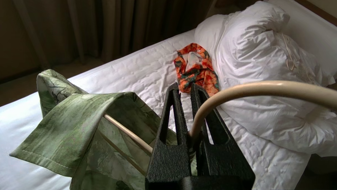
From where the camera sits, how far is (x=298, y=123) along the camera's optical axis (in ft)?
3.048

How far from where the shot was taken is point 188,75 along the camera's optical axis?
107.8 cm

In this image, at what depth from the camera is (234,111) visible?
1015 millimetres

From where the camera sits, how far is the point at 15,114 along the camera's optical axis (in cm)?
78.2

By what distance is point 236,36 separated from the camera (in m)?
0.981

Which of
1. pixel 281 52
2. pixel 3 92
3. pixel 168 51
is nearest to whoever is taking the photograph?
pixel 281 52

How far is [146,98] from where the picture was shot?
99.0 cm

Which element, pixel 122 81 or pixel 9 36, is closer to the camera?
pixel 122 81

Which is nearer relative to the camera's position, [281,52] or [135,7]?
[281,52]

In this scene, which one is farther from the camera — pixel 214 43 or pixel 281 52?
pixel 214 43

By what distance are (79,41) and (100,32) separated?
0.731 feet

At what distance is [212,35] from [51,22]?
1409mm

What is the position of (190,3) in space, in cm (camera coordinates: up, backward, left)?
(102.9, -203.0, -25.1)

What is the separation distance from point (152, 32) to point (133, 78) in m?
1.164

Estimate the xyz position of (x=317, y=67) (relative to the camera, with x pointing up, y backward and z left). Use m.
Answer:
(0.173, -1.103, -0.939)

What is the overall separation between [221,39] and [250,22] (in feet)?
0.704

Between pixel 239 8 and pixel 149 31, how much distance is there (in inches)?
37.38

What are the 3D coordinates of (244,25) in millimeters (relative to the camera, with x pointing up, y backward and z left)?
(383, -981, -417)

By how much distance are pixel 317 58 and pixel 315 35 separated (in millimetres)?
150

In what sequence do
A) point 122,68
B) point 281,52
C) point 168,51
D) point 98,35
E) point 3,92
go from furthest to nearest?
point 98,35 → point 3,92 → point 168,51 → point 122,68 → point 281,52

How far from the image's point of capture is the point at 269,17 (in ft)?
3.148

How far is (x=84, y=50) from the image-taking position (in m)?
1.925

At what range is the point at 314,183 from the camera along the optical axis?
5.165ft
